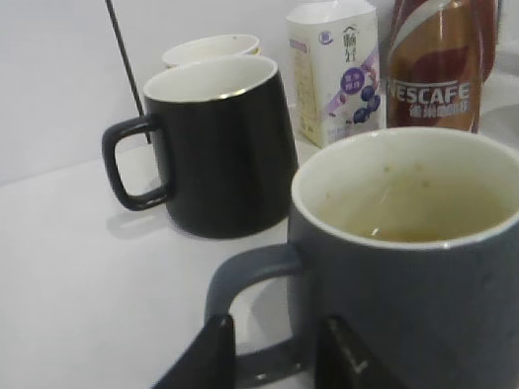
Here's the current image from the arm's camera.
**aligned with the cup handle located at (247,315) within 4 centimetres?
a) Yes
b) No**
b) No

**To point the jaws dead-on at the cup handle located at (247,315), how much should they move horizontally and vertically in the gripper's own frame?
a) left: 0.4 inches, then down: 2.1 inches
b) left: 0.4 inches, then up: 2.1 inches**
a) left: 0.4 inches, then down: 2.1 inches

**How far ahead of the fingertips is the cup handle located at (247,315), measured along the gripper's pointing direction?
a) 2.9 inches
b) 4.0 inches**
b) 4.0 inches

